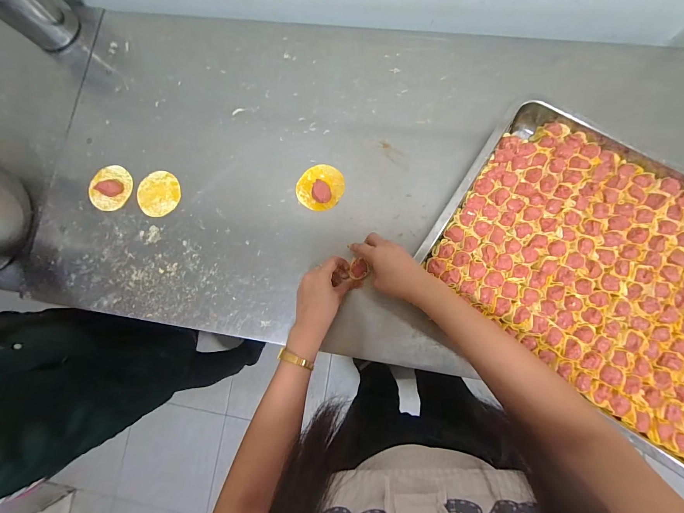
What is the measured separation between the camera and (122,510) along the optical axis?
1.28 meters

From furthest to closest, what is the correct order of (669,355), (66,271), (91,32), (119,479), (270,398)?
(119,479) → (91,32) → (66,271) → (669,355) → (270,398)

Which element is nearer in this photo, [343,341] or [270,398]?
[270,398]

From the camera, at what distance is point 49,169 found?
601 millimetres

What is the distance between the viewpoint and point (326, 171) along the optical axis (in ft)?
1.81

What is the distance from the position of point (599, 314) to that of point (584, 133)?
282 mm

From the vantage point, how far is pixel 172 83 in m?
0.61

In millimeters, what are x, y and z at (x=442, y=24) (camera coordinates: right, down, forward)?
(197, -454, 605)

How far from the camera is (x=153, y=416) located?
124.9 centimetres

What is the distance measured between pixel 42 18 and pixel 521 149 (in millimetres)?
903

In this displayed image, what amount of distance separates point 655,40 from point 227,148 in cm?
82.3

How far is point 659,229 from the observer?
1.518 feet

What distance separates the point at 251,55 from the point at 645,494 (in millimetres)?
776

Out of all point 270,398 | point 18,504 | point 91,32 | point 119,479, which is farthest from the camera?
point 119,479

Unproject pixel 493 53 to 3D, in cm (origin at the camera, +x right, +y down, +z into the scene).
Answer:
(27.7, -37.3, 56.8)

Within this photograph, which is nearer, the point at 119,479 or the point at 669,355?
the point at 669,355

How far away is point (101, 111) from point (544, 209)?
0.82m

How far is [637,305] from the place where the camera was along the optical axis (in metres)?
0.45

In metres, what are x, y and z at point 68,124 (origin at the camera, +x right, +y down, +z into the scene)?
(-0.536, -0.258, 0.605)

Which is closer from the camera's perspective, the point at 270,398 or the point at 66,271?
the point at 270,398

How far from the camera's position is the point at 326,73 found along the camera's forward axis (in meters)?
0.59

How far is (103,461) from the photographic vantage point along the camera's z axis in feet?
4.13

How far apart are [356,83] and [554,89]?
344 mm
